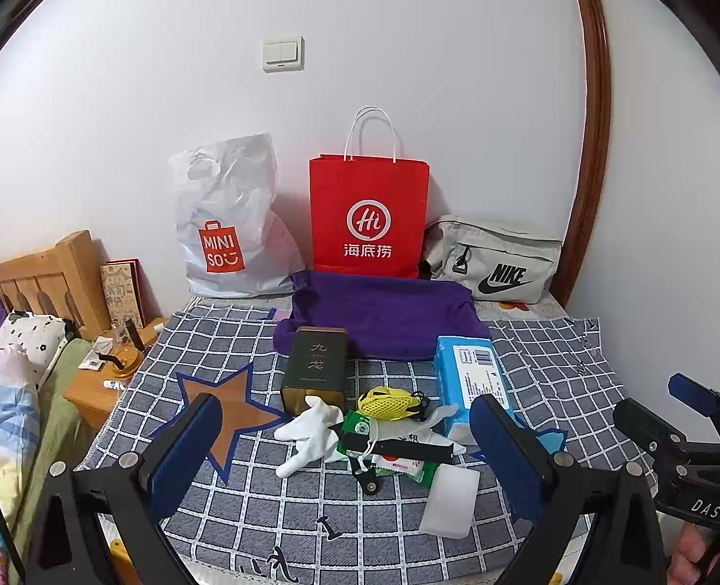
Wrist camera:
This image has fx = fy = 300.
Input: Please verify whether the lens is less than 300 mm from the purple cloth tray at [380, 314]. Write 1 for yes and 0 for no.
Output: 0
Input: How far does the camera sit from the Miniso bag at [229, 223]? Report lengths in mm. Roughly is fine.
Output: Approximately 473 mm.
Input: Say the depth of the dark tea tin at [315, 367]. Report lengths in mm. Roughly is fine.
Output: Approximately 362 mm.
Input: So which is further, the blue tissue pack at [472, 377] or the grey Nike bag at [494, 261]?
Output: The grey Nike bag.
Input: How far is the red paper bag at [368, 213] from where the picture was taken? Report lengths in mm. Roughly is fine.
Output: Approximately 564 mm.
